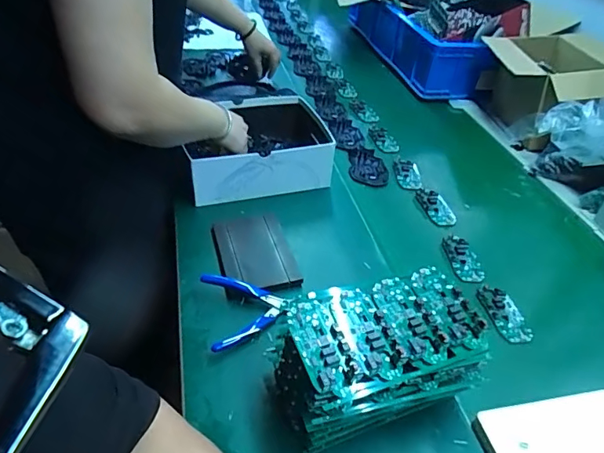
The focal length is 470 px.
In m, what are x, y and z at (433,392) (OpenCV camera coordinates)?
(0.124, 0.157, 0.440)

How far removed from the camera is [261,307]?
578 mm

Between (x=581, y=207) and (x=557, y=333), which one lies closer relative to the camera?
(x=557, y=333)

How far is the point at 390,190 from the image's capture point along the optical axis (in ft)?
2.65

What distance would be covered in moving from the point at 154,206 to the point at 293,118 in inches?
10.95

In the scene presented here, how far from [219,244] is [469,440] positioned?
1.284 feet

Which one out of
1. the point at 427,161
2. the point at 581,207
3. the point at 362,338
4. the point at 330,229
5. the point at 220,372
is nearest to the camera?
the point at 362,338

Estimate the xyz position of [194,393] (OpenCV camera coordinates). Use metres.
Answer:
(-0.114, 0.178, 0.494)

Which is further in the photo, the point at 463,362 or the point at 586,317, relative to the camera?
the point at 586,317

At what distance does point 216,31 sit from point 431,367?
3.295 ft

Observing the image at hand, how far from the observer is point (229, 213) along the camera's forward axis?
0.71 m

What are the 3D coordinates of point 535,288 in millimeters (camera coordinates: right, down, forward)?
(420, 111, 838)

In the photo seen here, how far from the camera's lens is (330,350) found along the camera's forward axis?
419 millimetres

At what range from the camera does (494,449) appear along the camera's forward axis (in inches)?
18.55

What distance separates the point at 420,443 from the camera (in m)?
0.47

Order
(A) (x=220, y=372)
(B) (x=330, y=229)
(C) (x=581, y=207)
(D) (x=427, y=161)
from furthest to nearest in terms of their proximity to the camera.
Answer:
(D) (x=427, y=161) → (C) (x=581, y=207) → (B) (x=330, y=229) → (A) (x=220, y=372)

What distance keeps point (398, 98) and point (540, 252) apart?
50.8 centimetres

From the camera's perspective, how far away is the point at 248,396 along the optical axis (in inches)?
19.66

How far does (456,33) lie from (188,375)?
1020 millimetres

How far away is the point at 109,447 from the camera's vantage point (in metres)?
0.35

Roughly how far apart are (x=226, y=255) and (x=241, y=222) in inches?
2.35

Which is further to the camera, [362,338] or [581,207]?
[581,207]

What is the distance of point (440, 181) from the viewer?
967 millimetres
